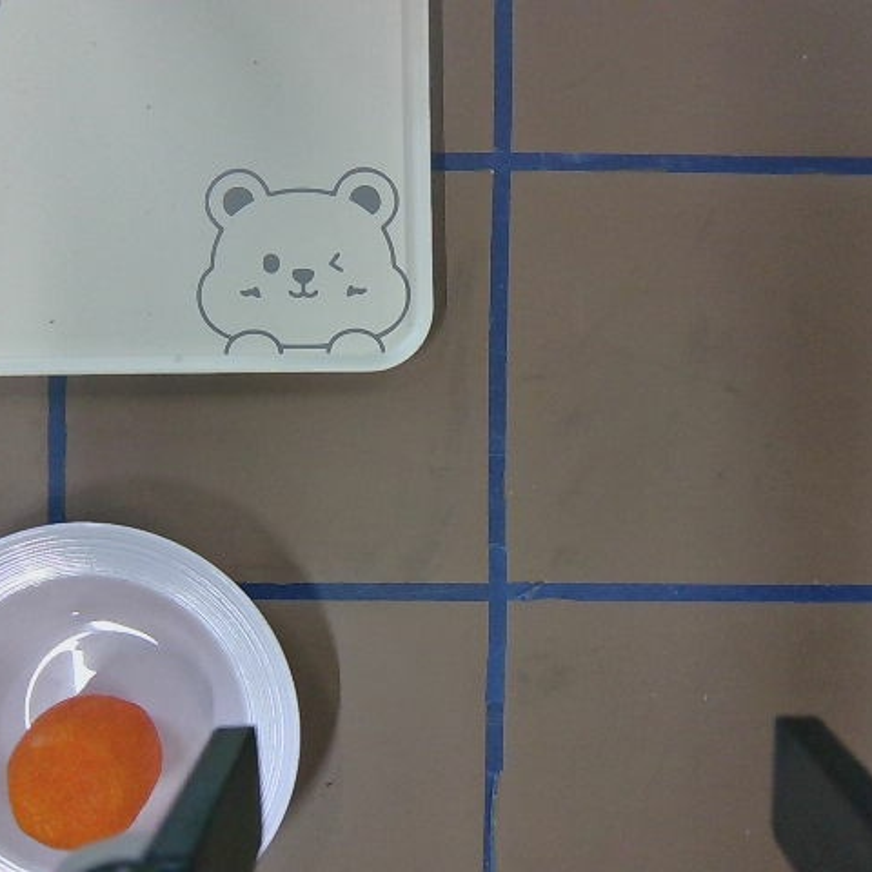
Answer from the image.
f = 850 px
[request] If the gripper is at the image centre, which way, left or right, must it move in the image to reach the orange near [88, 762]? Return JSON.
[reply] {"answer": "left"}
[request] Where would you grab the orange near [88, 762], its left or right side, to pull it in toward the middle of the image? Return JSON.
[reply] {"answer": "right"}
